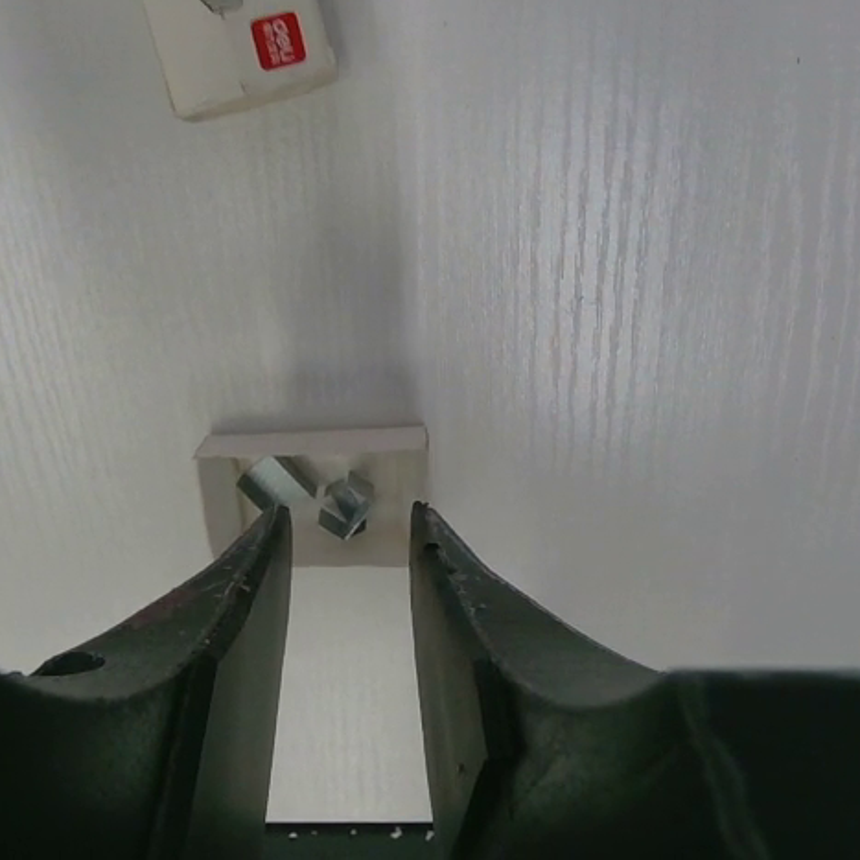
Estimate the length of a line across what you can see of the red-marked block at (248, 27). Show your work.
Actual size ≈ 3.0 cm
Endpoints: (157, 51), (319, 10)
Size in pixels = sqrt((319 - 157)^2 + (51 - 10)^2) = 167 px
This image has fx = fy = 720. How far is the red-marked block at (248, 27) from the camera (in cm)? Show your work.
Distance = focal length * actual size / size in pixels = 720 * 3.0 / 167 = 12.9 cm
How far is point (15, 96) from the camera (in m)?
0.148
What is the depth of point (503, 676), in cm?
6.7
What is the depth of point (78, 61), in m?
0.145
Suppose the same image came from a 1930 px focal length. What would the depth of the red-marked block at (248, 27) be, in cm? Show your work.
Distance = focal length * actual size / size in pixels = 1930 * 3.0 / 167 = 34.7 cm
